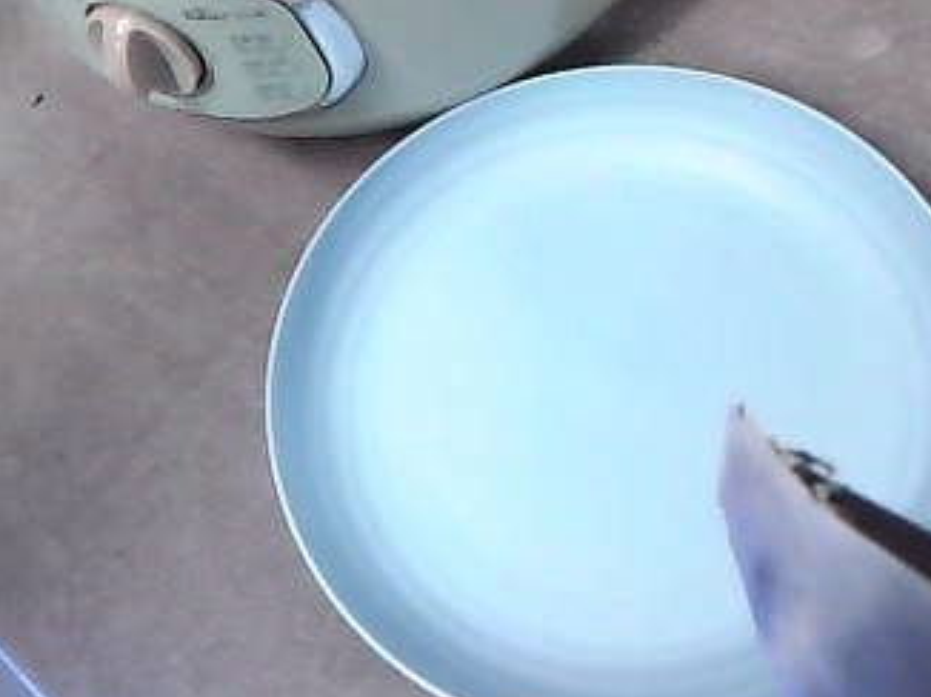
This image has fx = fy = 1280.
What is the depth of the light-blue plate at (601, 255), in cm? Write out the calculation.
Real size ≈ 20.0 cm
Edges: (369, 642), (874, 153)
Size in the image = √((874 - 369)² + (642 - 153)²) = 703 px
Distance from the camera = focal length · real size / size in the image = 1280 · 20.0 / 703 = 36.4 cm
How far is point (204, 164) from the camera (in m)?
0.472
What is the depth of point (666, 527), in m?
0.360
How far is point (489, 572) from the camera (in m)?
0.369
